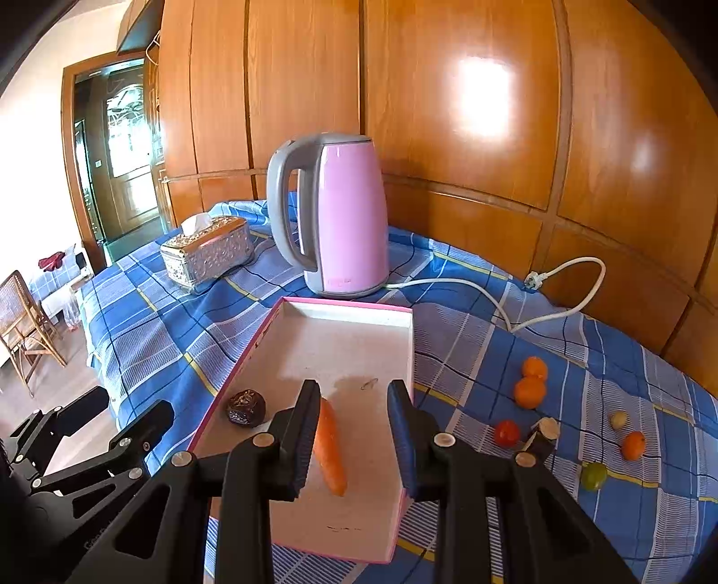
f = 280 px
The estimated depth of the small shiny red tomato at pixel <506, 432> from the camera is 8.9 in.
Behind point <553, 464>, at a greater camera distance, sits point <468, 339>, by 6.0 in.
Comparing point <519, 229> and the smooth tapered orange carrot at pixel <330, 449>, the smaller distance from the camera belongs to the smooth tapered orange carrot at pixel <330, 449>.
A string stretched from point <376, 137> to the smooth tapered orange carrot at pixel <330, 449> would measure 21.4 in.
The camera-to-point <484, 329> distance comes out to 14.1 in.
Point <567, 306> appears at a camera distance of 16.4 in.
